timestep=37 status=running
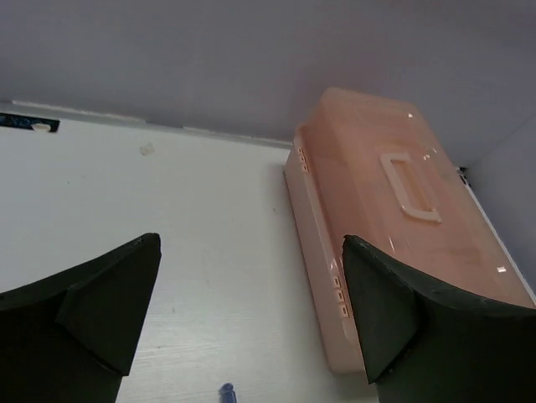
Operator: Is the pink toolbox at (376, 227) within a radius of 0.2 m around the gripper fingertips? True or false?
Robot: false
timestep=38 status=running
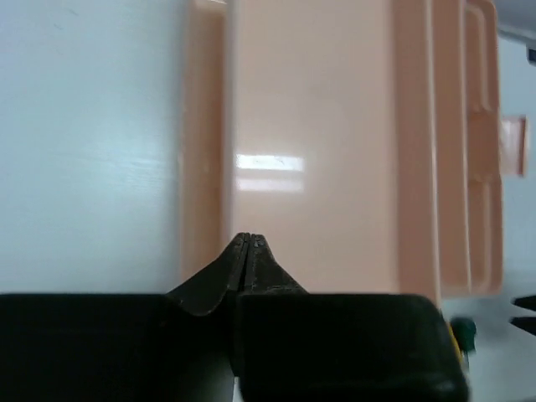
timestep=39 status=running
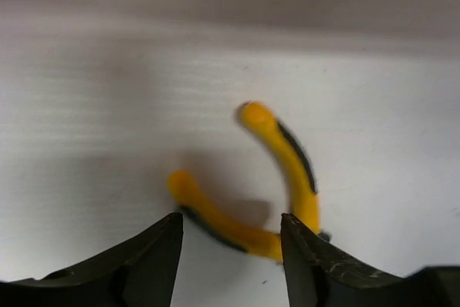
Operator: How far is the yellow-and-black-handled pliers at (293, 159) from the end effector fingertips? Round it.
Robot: Straight-line range from the fingertips to the yellow-and-black-handled pliers at (293, 159): 0.04 m.
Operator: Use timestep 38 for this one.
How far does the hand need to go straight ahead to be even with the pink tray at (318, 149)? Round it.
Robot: The approach-axis offset between the TCP and the pink tray at (318, 149) is 0.13 m.
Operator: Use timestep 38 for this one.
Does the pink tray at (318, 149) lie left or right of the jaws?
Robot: To center on the pink tray at (318, 149), the arm must translate right.
